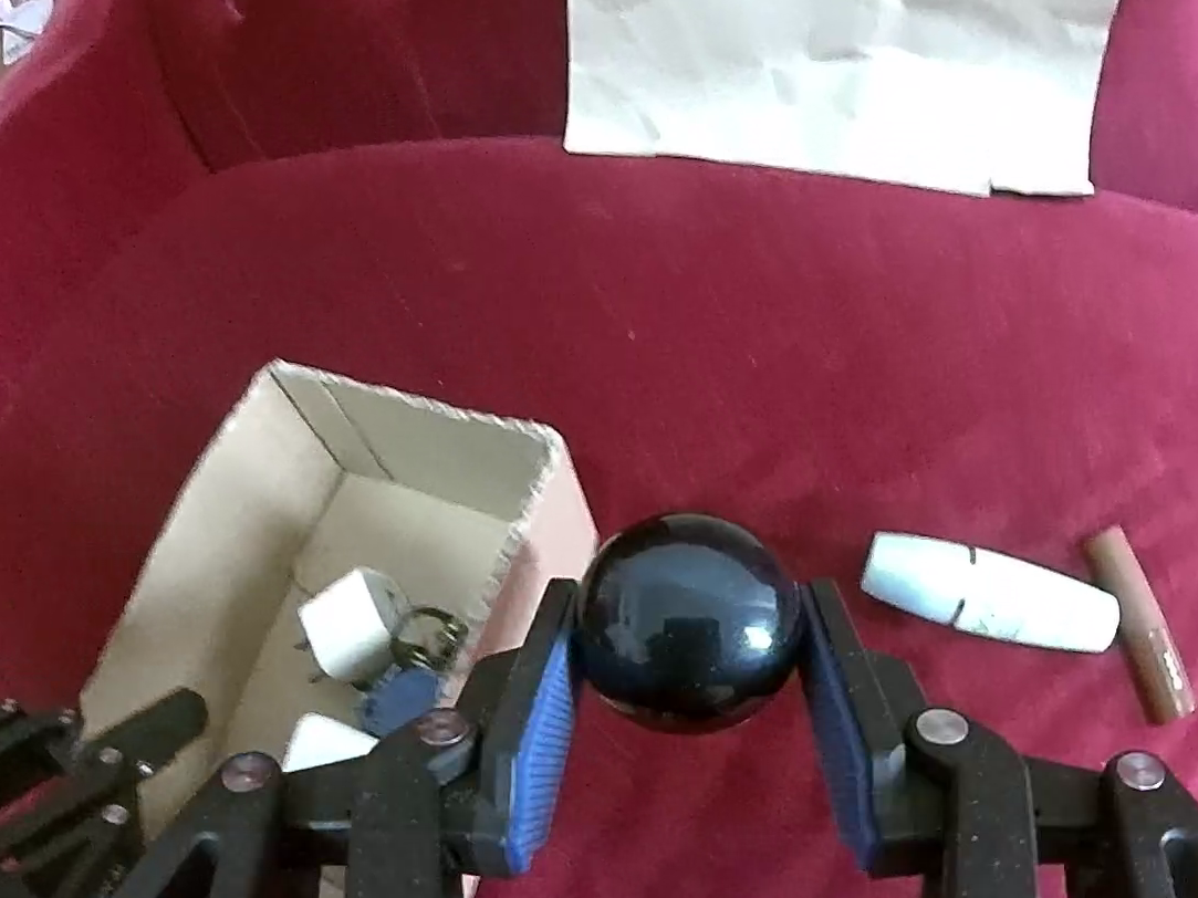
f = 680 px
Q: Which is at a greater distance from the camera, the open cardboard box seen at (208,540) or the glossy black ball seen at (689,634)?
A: The open cardboard box is more distant.
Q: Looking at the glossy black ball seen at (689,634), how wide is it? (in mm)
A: About 36 millimeters across.
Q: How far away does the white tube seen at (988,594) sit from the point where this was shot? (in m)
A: Approximately 0.19 meters.
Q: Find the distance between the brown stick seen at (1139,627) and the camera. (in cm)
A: I'd say 19 centimeters.
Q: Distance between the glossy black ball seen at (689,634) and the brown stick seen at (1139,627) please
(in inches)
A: Straight line: 7 inches.
